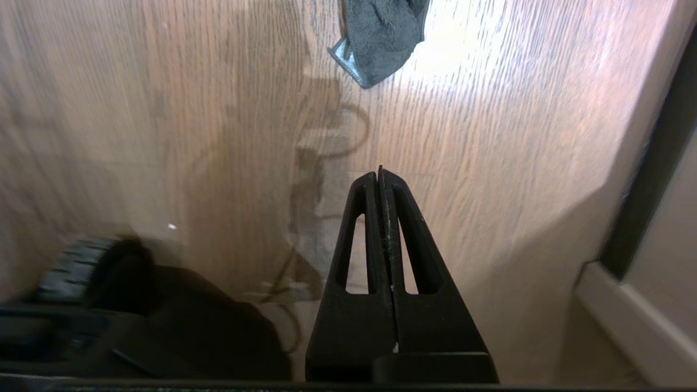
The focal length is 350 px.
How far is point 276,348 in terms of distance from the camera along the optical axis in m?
0.559

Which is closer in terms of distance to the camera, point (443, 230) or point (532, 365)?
point (443, 230)

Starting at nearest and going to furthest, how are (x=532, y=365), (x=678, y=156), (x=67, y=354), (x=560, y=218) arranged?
(x=67, y=354) < (x=678, y=156) < (x=560, y=218) < (x=532, y=365)

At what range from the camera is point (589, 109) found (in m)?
0.437

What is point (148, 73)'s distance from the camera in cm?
42.3

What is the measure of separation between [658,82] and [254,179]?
0.522 meters

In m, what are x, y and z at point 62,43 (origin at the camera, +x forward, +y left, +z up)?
(0.411, 0.336, 0.173)

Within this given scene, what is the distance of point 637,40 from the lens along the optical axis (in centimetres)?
40.7

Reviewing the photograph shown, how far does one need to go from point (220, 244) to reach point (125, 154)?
0.172 meters

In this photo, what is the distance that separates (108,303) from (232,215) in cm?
17.8

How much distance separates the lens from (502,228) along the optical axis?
1.651 feet

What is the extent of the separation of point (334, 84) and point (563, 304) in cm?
49.7

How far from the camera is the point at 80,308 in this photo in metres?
0.358

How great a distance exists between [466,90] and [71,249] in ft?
1.714

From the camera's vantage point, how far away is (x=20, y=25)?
0.405m

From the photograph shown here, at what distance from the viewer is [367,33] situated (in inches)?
13.88

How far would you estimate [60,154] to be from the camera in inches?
18.31

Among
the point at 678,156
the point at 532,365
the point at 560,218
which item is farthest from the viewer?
the point at 532,365

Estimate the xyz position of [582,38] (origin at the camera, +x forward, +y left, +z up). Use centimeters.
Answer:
(40.5, -27.2, 17.8)

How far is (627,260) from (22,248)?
0.860 metres

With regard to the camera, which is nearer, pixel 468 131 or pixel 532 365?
pixel 468 131

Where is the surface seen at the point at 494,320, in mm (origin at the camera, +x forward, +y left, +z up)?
(570, -238, -211)

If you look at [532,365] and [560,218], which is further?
[532,365]
